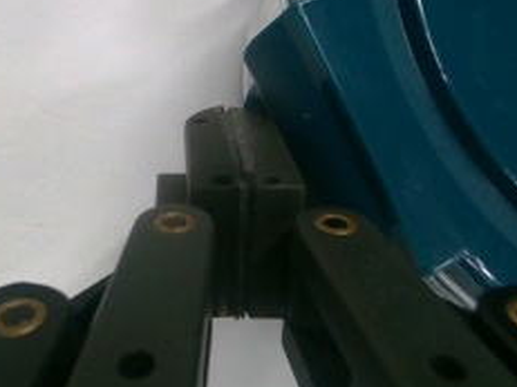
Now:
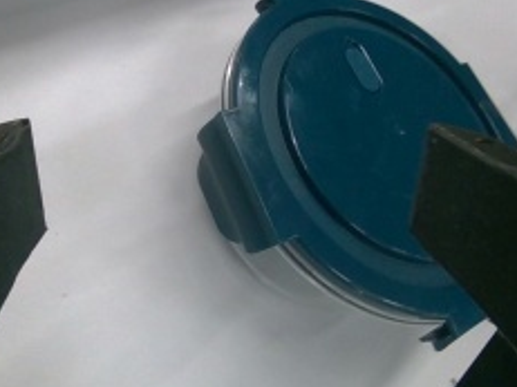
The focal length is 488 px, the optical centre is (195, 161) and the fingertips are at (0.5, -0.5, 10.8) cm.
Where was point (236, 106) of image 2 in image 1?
out of view
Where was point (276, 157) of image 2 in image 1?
[405, 90]
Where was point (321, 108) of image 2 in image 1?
out of view
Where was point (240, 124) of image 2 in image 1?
[335, 27]
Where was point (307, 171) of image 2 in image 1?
[463, 109]
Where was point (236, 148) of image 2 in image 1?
[332, 79]
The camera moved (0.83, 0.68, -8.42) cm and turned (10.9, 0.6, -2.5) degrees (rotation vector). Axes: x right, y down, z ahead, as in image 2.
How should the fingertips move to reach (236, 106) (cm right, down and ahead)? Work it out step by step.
Same point in image 1: out of view, so can't triangulate
Depth by eye ≈ 17.7 cm
Right of the camera = (x − centre x) × depth ÷ focal length = (236 − 195) × 17.7 ÷ 488 = 1.5 cm
Down from the camera = (y − centre y) × depth ÷ focal length = (106 − 161) × 17.7 ÷ 488 = -2.0 cm
Offset = (right, down, depth) − fingertips = (1.5, -2.0, 17.7) − (0.5, -0.5, 10.8) = (1.0, -1.5, 6.9) cm
Is that point where the fingertips would close? no
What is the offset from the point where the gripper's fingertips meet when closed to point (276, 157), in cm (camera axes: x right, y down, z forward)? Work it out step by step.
Same point in image 1: (405, 90)
Lens distortion: small
Without the rotation = (405, 90) rotated by (-10.9, -0.6, 2.5) degrees = (398, 192)
Shift in x = 398 − 276 = 122 px
Pixels from centre = 398 − 195 = 203 px
Depth = (focal length × move right − pixels from centre × move ahead) ÷ shift = (488 × 0.83 − 203 × (-8.42)) ÷ 122 = (405.04 − (-1709.26)) ÷ 122 = 2114.3 ÷ 122 = 17.3 cm
Right of the camera = (x − centre x) × depth ÷ focal length = (276 − 195) × 17.3 ÷ 488 = 2.9 cm
Down from the camera = (y − centre y) × depth ÷ focal length = (157 − 161) × 17.3 ÷ 488 = -0.1 cm
Offset = (right, down, depth) − fingertips = (2.9, -0.1, 17.3) − (0.5, -0.5, 10.8) = (2.4, 0.4, 6.5) cm
Is that point where the fingertips would close? no
